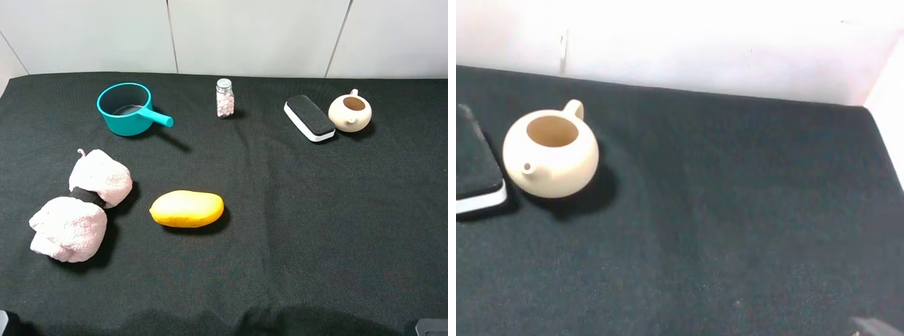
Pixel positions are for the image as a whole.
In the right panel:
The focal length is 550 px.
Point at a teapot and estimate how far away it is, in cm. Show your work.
Position in the image: (551, 154)
Edges: (505, 169), (596, 139)
Apparent span = sqrt((596 - 505)**2 + (169 - 139)**2) = 96 px
True span ~ 8.5 cm
Depth = focal length * true span / apparent span = 550 * 8.5 / 96 = 48.7 cm
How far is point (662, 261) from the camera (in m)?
0.47
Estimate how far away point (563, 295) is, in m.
0.44
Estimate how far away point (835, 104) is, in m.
0.64
